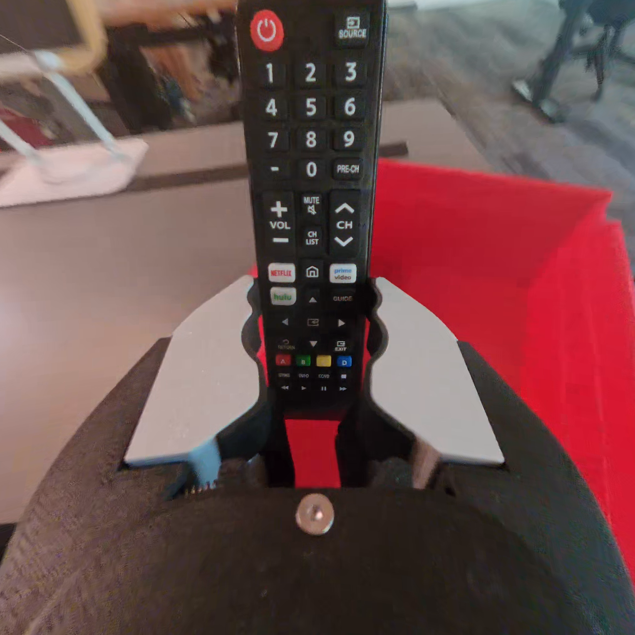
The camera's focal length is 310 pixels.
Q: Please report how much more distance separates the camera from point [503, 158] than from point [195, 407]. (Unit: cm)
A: 155.2 centimetres
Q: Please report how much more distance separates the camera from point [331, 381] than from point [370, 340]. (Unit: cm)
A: 3.5 centimetres
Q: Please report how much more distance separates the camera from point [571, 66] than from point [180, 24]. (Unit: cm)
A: 72.5 centimetres
